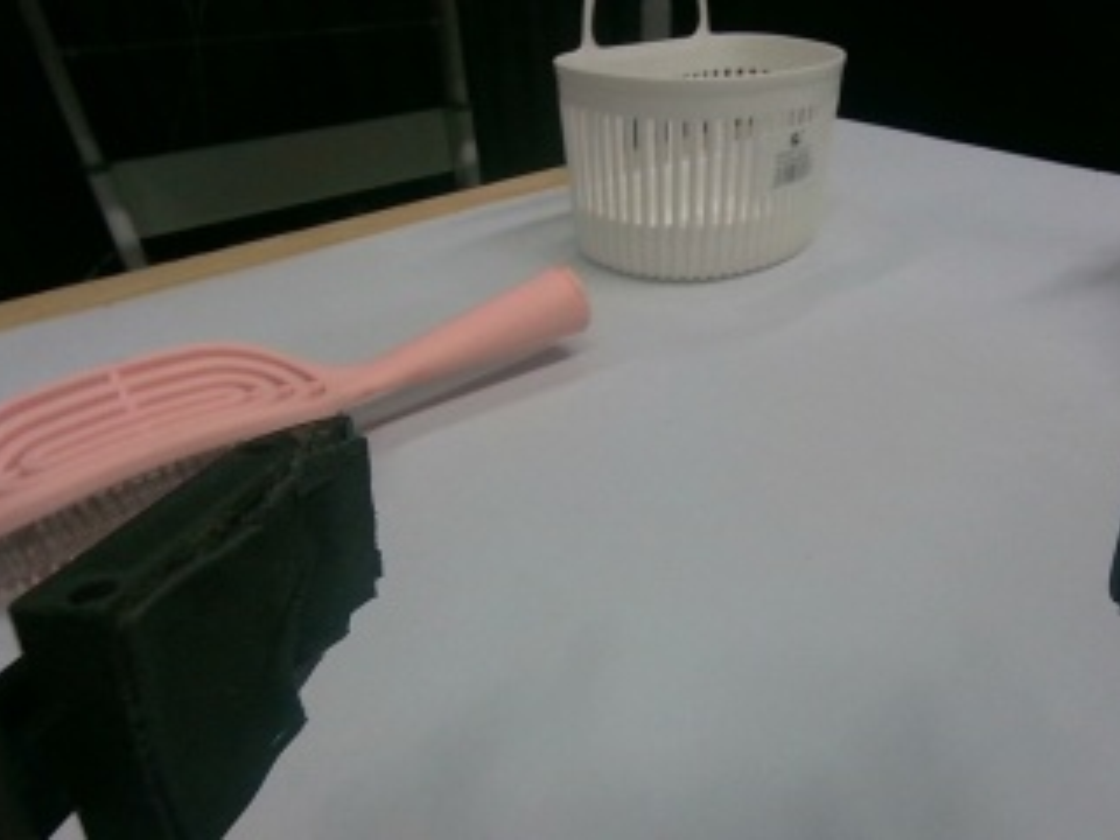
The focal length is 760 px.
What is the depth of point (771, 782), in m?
0.173
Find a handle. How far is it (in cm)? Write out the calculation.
Position in the image: (537, 313)
Edge pixels: (369, 397), (582, 291)
Apparent size = √((582 − 369)² + (397 − 291)²) = 238 px
Physical size ≈ 9.5 cm
Distance = focal length × physical size / apparent size = 760 × 9.5 / 238 = 30.3 cm
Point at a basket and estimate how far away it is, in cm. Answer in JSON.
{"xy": [698, 113], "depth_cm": 34.6}
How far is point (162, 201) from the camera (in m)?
1.589
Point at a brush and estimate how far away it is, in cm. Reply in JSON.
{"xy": [78, 453], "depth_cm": 22.4}
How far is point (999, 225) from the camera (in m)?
0.475
